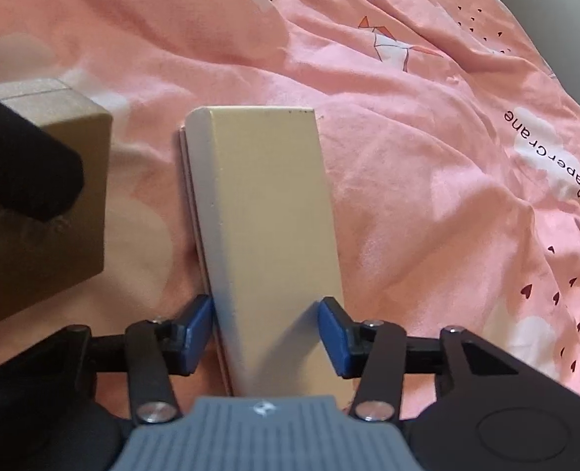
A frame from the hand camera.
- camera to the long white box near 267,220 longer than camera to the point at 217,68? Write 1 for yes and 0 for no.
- 0
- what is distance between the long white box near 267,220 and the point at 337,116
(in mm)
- 106 millimetres
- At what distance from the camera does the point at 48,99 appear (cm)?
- 7.8 centimetres
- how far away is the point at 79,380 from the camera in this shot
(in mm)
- 62 millimetres
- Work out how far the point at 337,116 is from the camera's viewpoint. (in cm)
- 20.8 centimetres
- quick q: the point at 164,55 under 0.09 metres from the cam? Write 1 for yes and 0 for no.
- 0
